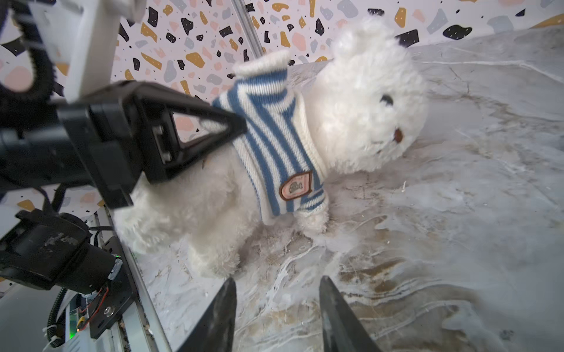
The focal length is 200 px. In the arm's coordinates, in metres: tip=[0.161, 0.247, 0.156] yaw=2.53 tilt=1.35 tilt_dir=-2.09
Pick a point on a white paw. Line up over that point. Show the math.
White paw: at (314, 223)
Going straight down, the gripper lands at: (336, 348)
Gap right in the image ≈ 0.004 m
Gap up in the image ≈ 0.110 m
Image right, in the arm's axes = (cos(yaw), sin(yaw)) = (cos(2.53), sin(2.53)) = (-0.819, 0.574)
Image up, in the arm's axes = (-sin(yaw), cos(yaw)) = (-0.574, -0.819)
Move = gap right × image right + gap up × image up = 0.004 × (-0.819, 0.574) + 0.110 × (-0.574, -0.819) = (-0.066, -0.088) m
Target = tip + move = (0.161, 0.247) + (-0.066, -0.088) = (0.095, 0.159) m
Distance to move = √((-0.066)² + (-0.088)²) = 0.110 m
Lined up before the move (within 0.02 m)? 0.110 ≥ 0.02, so no
